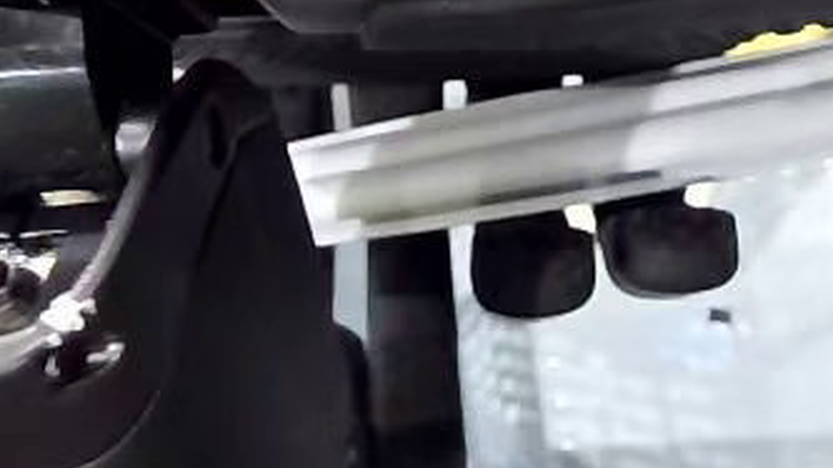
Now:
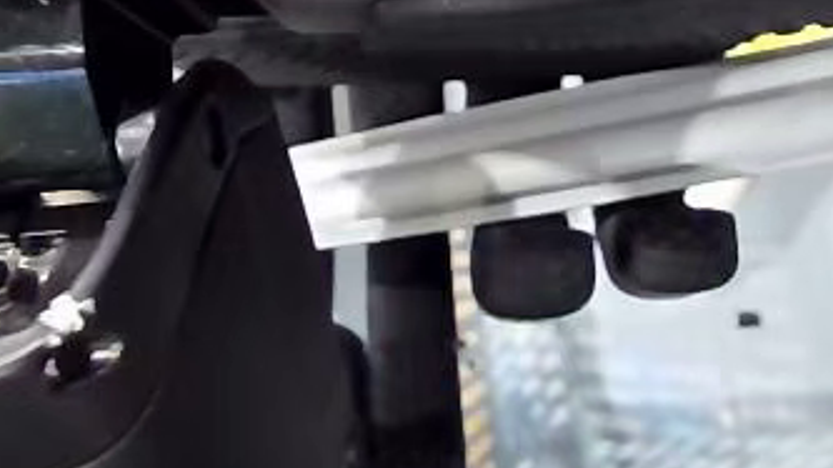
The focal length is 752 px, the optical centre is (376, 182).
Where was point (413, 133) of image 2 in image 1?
moved
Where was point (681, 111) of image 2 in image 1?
moved
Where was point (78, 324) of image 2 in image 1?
on the gripper
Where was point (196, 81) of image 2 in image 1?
on the gripper
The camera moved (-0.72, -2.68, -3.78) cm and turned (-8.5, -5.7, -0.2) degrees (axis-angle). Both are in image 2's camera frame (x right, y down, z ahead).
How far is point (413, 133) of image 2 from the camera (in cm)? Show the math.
Same point in image 1: it moved, so can't triangulate
Depth by eye: about 10.6 cm
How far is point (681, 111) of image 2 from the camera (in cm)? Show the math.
Same point in image 1: it moved, so can't triangulate
Depth by eye: about 9.4 cm
